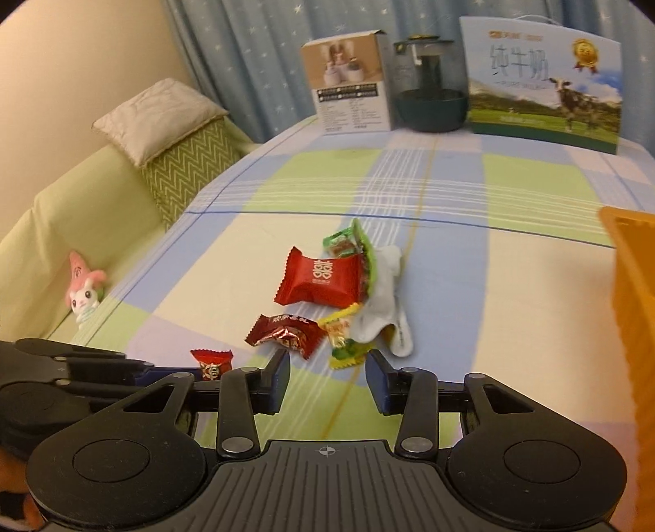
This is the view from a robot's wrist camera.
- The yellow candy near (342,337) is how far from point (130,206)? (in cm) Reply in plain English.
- Measured point to point, point (130,206) and the yellow candy near (342,337) are 120 centimetres apart.
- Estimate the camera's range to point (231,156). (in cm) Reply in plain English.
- The distance from the camera to point (231,156) is 112 centimetres.
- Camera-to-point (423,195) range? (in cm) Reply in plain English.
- By my estimate, point (423,195) is 31 centimetres from the camera.
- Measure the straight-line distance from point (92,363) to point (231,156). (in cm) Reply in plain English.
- Going straight from point (92,363) to point (231,156) covers 115 centimetres.
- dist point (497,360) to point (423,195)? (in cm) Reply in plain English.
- The vector from point (497,360) to point (423,195) has a length of 20 centimetres.
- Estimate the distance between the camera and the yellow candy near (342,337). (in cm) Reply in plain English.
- From the viewpoint of this photo, the yellow candy near (342,337) is 20 centimetres away.
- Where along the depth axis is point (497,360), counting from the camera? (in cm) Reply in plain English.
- Relative to the camera, point (497,360) sits at a depth of 17 centimetres.
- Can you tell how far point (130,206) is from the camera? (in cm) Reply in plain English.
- Measured from the camera, point (130,206) is 102 centimetres away.
